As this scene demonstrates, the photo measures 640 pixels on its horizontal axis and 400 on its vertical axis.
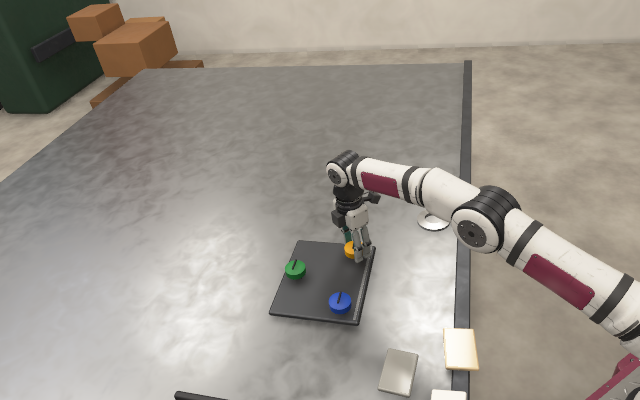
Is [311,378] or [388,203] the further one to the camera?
[388,203]

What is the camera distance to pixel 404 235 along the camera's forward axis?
1.32 metres

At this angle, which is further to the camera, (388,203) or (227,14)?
(227,14)

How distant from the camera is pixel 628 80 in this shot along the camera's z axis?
3.62m

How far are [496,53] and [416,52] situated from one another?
708mm

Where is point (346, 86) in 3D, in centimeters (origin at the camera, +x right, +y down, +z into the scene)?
(11.6, -49.7, 212.4)

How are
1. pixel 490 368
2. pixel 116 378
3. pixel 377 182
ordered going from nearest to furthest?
pixel 377 182 < pixel 116 378 < pixel 490 368

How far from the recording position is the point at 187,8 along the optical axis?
16.160 feet

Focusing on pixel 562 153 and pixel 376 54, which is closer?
pixel 562 153

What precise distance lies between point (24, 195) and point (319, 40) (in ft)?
11.82

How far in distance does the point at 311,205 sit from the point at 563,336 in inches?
49.54

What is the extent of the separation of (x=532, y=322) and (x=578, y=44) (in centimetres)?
319.4

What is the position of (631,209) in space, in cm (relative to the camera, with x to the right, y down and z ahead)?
(162.0, 4.9, 252.2)

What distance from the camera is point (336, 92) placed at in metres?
2.09

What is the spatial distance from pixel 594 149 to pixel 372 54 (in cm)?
229.9

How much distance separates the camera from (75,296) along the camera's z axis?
1.29 m

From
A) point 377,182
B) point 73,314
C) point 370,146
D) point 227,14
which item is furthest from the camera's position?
point 227,14

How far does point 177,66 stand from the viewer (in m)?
4.72

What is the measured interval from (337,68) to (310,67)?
5.47 inches

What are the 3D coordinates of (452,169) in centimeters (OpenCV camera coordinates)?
(42.0, -9.7, 153.9)

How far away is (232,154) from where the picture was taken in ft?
5.83

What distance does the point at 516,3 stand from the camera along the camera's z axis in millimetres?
4170

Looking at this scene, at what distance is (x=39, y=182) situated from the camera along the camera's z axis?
178.3 cm
